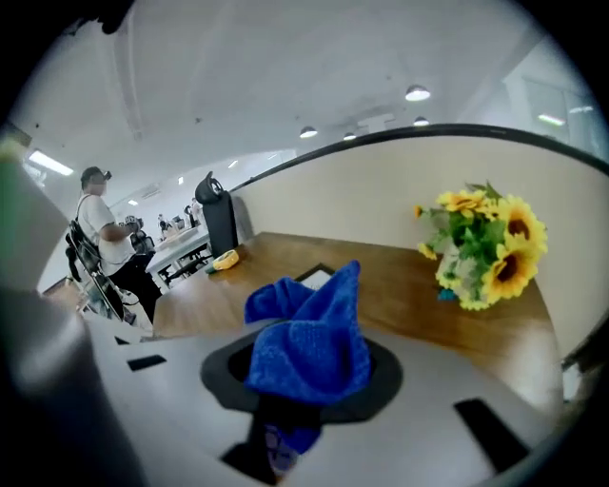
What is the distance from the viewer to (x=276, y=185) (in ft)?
1.741

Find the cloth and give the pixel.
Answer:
(312, 332)

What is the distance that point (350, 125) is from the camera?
443.3cm

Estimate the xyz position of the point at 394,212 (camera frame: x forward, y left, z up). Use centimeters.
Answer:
(30.7, -20.8, 7.6)

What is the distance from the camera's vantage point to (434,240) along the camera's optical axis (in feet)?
0.638

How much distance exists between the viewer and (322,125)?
14.255 feet

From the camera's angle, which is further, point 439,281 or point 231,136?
point 231,136

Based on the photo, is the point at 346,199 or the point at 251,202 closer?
the point at 346,199

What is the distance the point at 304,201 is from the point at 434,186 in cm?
37.2

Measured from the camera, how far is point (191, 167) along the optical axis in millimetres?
2631

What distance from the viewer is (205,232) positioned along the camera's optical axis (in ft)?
4.154

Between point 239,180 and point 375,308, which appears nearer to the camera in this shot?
point 375,308

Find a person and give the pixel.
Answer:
(98, 229)

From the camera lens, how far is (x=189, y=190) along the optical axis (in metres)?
3.281

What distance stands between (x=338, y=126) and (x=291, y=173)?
238.53 inches

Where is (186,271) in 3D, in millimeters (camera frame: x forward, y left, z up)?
(936, 951, -215)

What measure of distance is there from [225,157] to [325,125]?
3826mm

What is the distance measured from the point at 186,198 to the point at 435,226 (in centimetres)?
494.5

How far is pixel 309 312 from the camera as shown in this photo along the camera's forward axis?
0.096 metres
